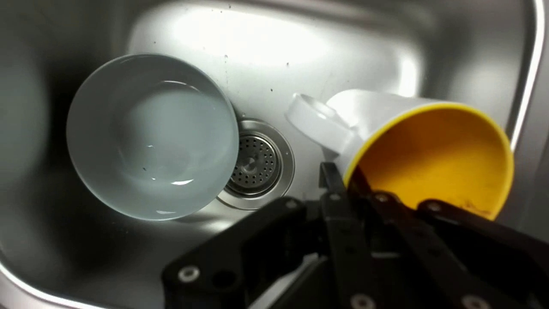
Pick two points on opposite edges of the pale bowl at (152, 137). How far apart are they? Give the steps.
Physical span ~ 18.0 cm
Opposite edges: (152, 54), (152, 220)
Apparent span = 220 - 54 = 166 px
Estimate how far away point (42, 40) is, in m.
0.308
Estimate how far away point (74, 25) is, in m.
0.338
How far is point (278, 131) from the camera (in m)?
0.393
